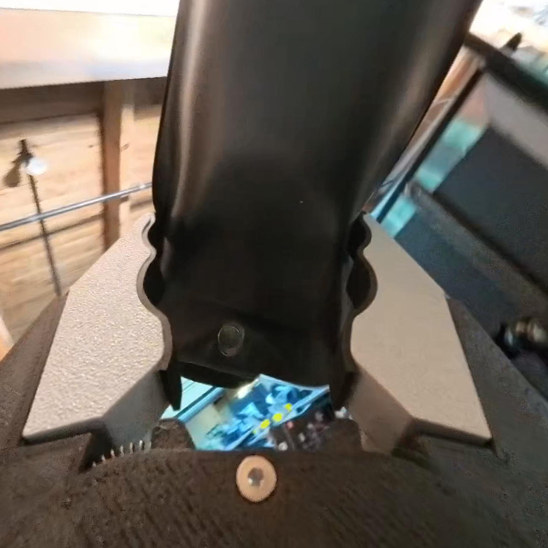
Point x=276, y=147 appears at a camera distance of 3.9 in.
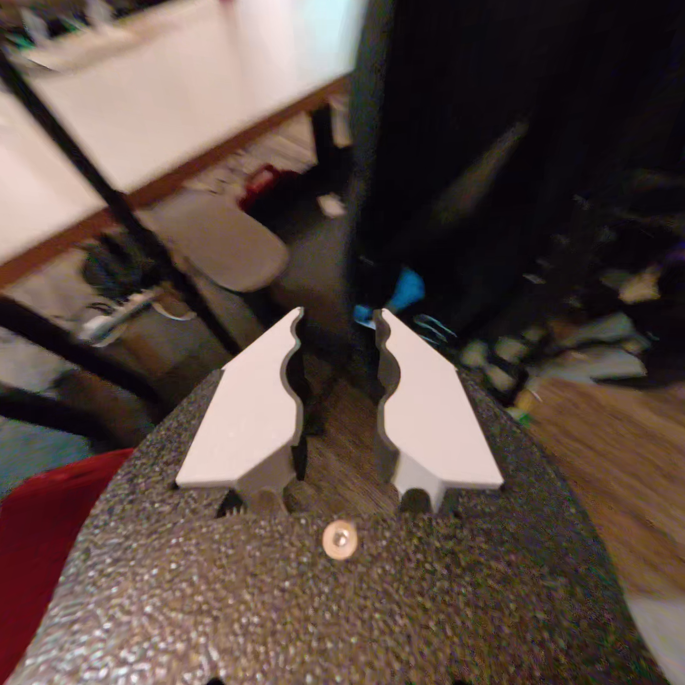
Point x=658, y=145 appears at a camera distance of 5.4 in.
